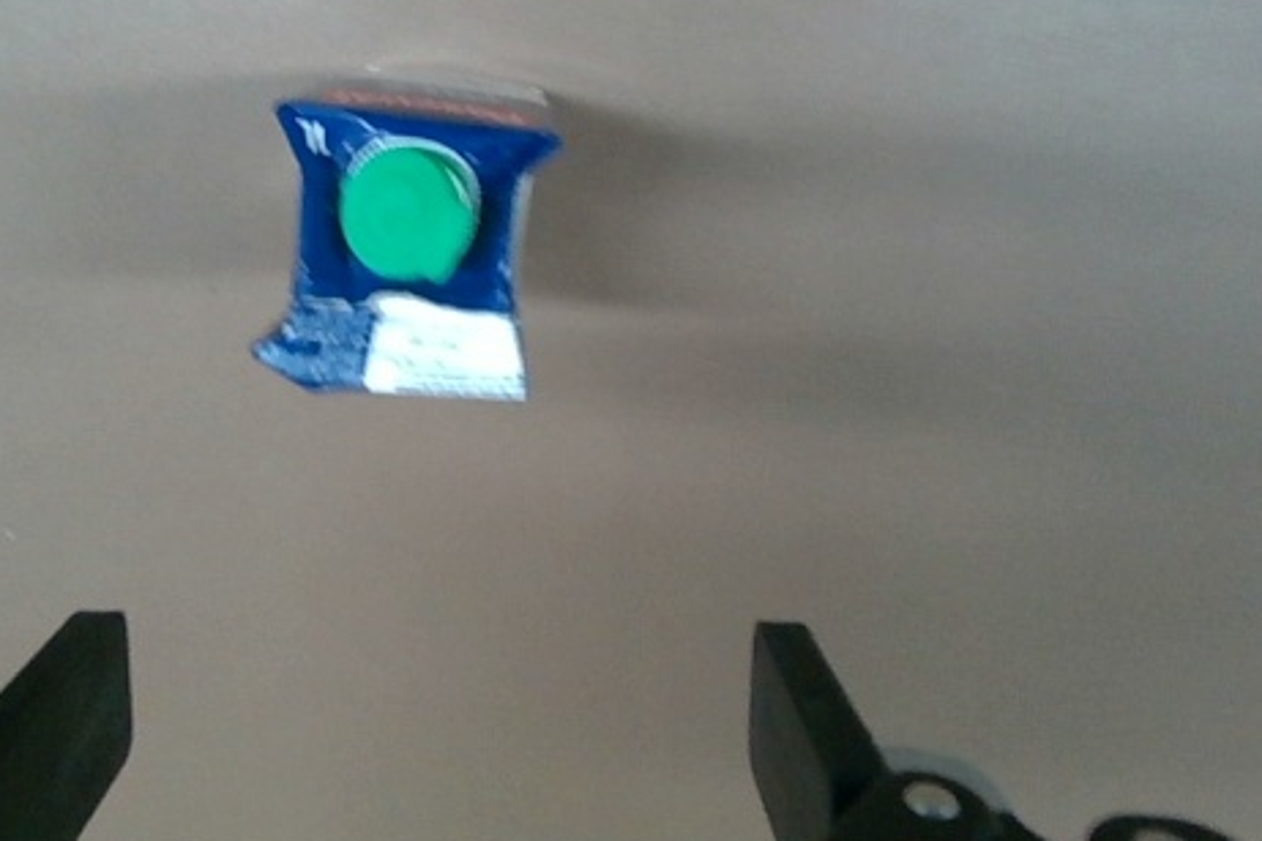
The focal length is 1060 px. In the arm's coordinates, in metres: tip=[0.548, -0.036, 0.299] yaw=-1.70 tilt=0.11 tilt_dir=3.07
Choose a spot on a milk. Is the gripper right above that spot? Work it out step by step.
Milk: at (405, 249)
Where the gripper would land: (480, 283)
Gap right in the image ≈ -0.013 m
Gap up in the image ≈ 0.051 m
Image right, in the arm's axes = (cos(yaw), sin(yaw)) = (cos(-1.70), sin(-1.70)) = (-0.129, -0.992)
Image up, in the arm's axes = (-sin(yaw), cos(yaw)) = (0.992, -0.129)
Move = gap right × image right + gap up × image up = -0.013 × (-0.129, -0.992) + 0.051 × (0.992, -0.129) = (0.052, 0.006) m
Target = tip + move = (0.548, -0.036) + (0.052, 0.006) = (0.600, -0.030) m
Length of the move = √(0.052² + 0.006²) = 0.052 m
Lined up (within 0.02 m)? 0.052 ≥ 0.02, so no
